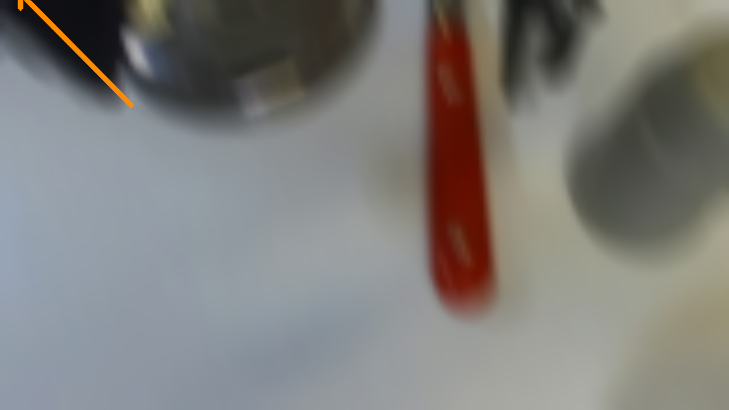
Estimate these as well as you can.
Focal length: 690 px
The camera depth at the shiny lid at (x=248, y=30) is 21.8 cm.
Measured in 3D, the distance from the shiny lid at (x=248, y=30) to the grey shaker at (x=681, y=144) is 13.4 cm.
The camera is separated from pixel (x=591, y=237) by 20.9 cm.
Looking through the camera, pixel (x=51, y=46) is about 14.1 cm away.
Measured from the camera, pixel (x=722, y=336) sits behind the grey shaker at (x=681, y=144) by 4.3 cm.
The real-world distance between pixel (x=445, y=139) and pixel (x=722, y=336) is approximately 10.2 cm.
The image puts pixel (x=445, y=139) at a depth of 20.6 cm.
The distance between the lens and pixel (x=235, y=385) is 20.0 cm.
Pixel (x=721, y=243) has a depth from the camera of 20.7 cm.
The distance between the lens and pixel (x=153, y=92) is 22.0 cm.
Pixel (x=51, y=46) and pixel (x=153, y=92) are 7.9 cm apart.
